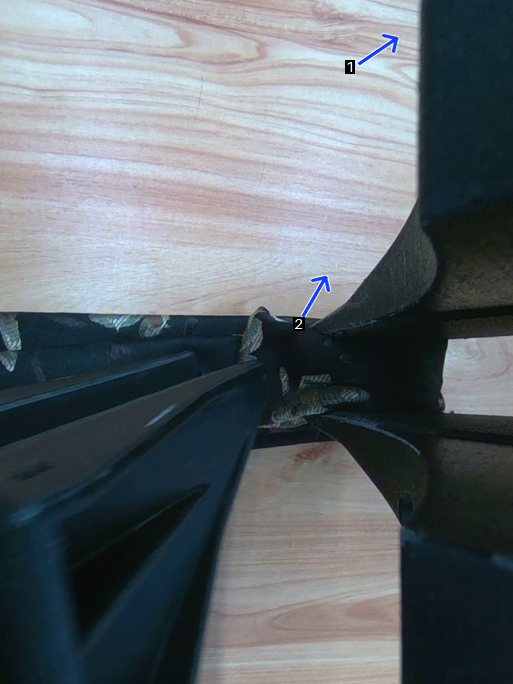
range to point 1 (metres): 0.164
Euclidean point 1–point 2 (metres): 0.087
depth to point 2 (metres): 0.158
